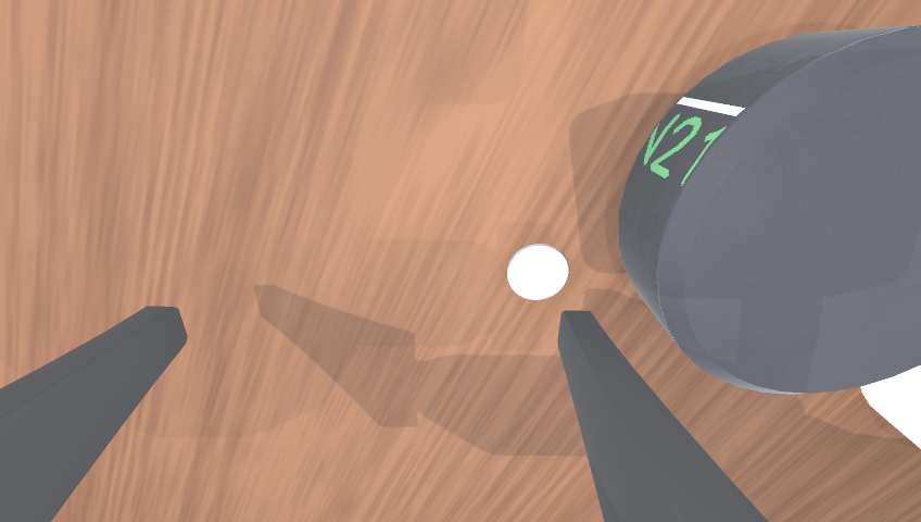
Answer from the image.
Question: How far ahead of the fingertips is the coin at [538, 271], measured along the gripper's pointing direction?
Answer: Approximately 2.5 cm.

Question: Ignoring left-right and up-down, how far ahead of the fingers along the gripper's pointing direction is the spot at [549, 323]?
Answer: Approximately 2.7 cm.

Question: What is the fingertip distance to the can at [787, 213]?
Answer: Approximately 9.4 cm.

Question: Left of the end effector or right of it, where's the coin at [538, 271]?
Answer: Right.

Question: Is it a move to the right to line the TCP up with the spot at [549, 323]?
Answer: Yes.

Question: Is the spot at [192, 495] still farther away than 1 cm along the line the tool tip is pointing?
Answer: Yes.

